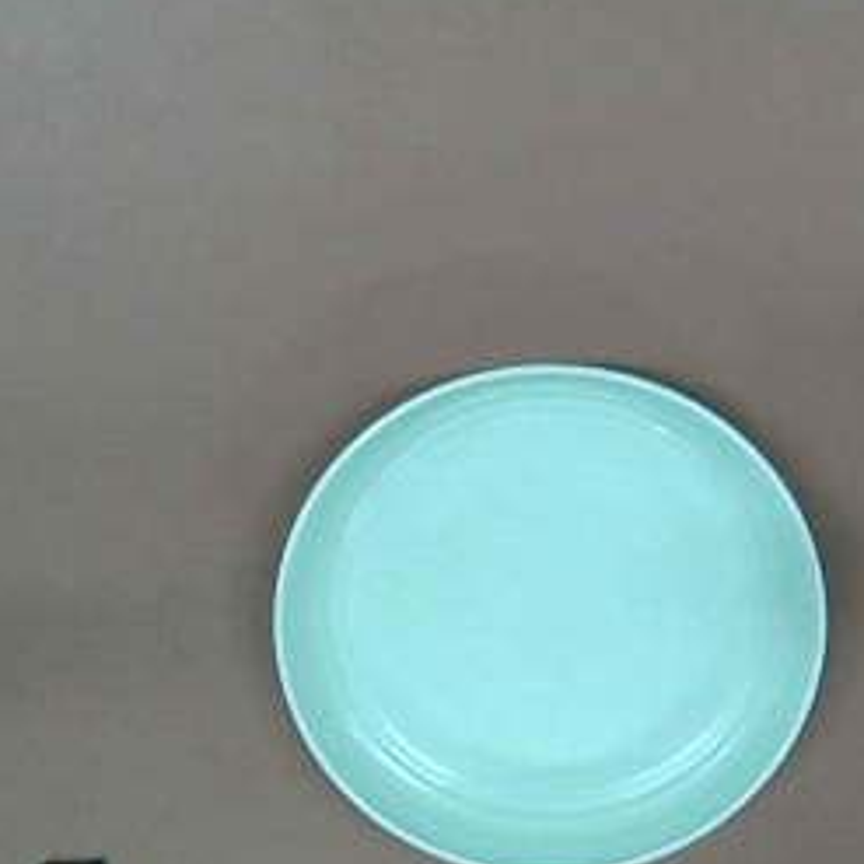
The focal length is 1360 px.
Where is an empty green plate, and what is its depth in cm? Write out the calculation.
Location: (543, 666)
Edges: (274, 622), (827, 622)
Span in pixels = 827 − 274 = 553 px
Physical span ≈ 20.1 cm
Depth = focal length × physical span / span in pixels = 1360 × 20.1 / 553 = 49.4 cm
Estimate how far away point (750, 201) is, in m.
0.48
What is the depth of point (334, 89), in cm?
46.6
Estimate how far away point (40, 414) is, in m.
0.49
